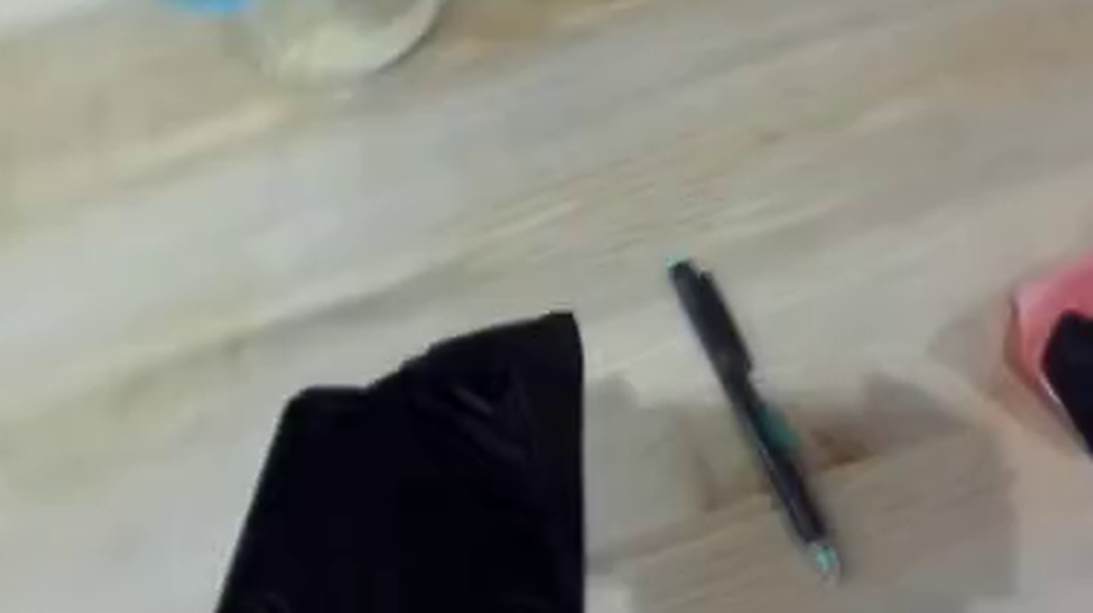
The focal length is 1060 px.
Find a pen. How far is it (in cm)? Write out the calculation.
Location: (754, 416)
Edges: (684, 260), (836, 577)
Size in pixels = √((836 − 684)² + (577 − 260)²) = 352 px
Physical size ≈ 14.5 cm
Distance from the camera = focal length × physical size / size in pixels = 1060 × 14.5 / 352 = 43.7 cm
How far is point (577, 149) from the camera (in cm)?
48.5
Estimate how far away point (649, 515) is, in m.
0.445
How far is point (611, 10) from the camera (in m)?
0.500
